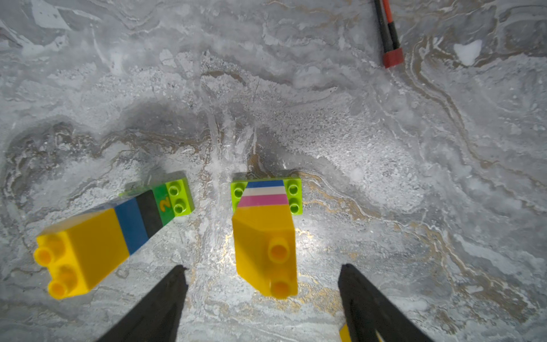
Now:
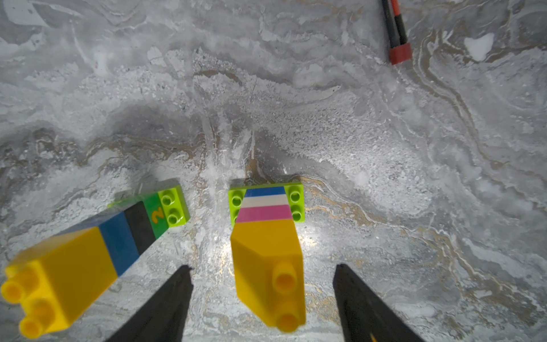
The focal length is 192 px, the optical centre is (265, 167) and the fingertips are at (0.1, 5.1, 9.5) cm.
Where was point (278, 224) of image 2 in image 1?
[275, 208]
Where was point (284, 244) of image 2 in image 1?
[279, 222]
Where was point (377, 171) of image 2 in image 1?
[371, 168]
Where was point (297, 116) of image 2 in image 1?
[296, 115]
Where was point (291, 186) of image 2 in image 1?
[289, 180]
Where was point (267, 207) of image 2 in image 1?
[266, 196]
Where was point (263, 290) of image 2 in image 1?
[260, 260]
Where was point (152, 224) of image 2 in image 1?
[160, 211]
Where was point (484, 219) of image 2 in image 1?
[474, 216]
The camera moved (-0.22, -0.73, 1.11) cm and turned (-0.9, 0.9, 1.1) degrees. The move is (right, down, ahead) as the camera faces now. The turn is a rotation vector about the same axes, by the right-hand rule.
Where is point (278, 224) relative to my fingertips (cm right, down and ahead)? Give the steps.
In image 1: (275, 208)
Lens distortion: small
Without the rotation = (275, 208) rotated by (0.9, -0.9, -1.1) degrees = (273, 205)
Parallax in y = 205 - 224 = -19 px
Pixels from centre = 205 - 167 = 38 px
Depth = (focal length * move down - pixels from centre * move ahead) / parallax = (192 * (-0.73) - 38 * 1.11) / (-19) = (-140.16 - 42.18) / (-19) = -182.34 / (-19) = 9.6 cm
Right of the camera: about 0.6 cm
Down from the camera: about 2.7 cm
Offset = (right, down, depth) - fingertips = (0.6, 2.7, 9.6) - (0.1, 5.1, 9.5) = (0.5, -2.4, 0.1) cm
Between the fingers? no
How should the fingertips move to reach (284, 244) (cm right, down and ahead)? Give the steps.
In image 1: (279, 222)
Lens distortion: small
Without the rotation = (279, 222) rotated by (0.9, -0.9, -1.1) degrees = (277, 218)
Parallax in y = 218 - 244 = -26 px
Pixels from centre = 218 - 167 = 51 px
Depth = (focal length * move down - pixels from centre * move ahead) / parallax = (192 * (-0.73) - 51 * 1.11) / (-26) = (-140.16 - 56.61) / (-26) = -196.77 / (-26) = 7.6 cm
Right of the camera = (x - centre x) * depth / focal length = (284 - 265) * 7.6 / 192 = 0.8 cm
Down from the camera = (y - centre y) * depth / focal length = (244 - 167) * 7.6 / 192 = 3.0 cm
Offset = (right, down, depth) - fingertips = (0.8, 3.0, 7.6) - (0.1, 5.1, 9.5) = (0.7, -2.1, -1.9) cm
Between the fingers? no
